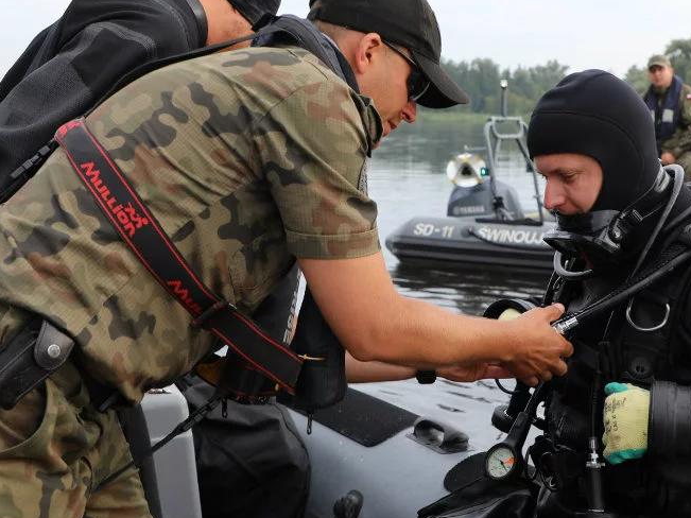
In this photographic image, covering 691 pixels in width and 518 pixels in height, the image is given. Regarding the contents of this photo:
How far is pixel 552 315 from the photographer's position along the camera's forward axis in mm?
2343

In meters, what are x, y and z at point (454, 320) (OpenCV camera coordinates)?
(0.22, 0.12, 2.05)

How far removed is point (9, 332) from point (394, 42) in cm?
95

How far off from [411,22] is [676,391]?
3.14 feet

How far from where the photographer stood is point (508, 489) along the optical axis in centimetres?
275

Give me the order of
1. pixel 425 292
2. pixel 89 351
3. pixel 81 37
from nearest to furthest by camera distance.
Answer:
pixel 89 351
pixel 81 37
pixel 425 292

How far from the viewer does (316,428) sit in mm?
3504

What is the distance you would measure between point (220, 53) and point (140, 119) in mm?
214

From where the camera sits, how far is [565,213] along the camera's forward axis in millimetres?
2476

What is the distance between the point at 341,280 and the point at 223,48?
0.57m

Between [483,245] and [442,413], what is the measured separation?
4876 mm

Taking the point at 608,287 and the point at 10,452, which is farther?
the point at 608,287

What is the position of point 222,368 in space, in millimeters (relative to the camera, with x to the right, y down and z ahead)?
(-265, 238, 2255)

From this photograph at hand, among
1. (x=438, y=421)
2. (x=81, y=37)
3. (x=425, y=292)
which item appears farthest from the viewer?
(x=425, y=292)

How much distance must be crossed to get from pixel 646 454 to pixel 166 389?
1275 mm

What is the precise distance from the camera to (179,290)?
1.85 meters

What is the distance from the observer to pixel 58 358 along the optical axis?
1768 mm

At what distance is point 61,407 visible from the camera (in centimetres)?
187

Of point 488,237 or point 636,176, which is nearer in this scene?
point 636,176

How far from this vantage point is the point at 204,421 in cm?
332

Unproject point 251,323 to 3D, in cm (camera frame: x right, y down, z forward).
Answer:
(-18, 12, 196)

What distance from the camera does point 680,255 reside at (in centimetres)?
221

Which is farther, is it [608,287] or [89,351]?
[608,287]
